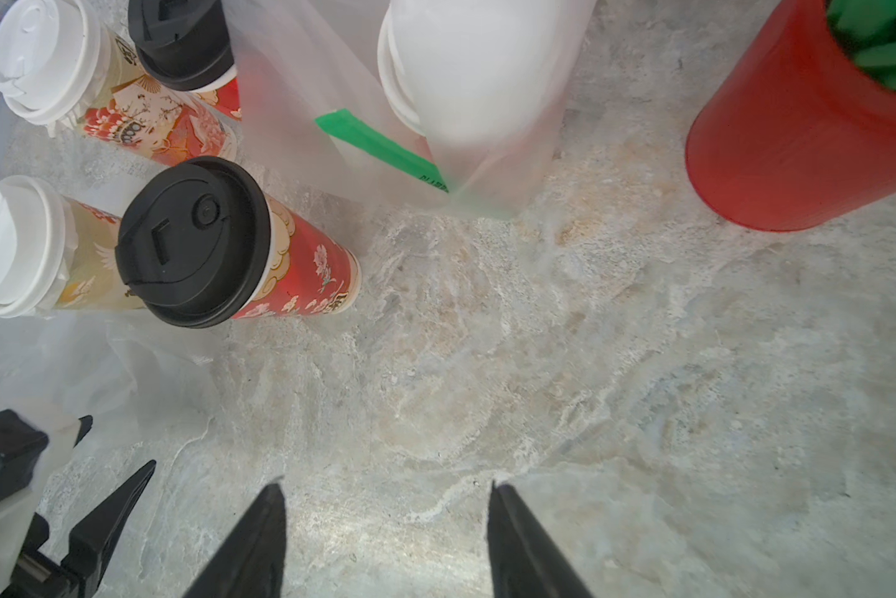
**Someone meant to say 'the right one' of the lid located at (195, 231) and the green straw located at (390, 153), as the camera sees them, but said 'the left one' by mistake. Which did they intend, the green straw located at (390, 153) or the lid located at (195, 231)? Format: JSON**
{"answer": "the green straw"}

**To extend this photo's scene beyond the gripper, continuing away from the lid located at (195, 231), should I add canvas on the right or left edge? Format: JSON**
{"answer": "right"}

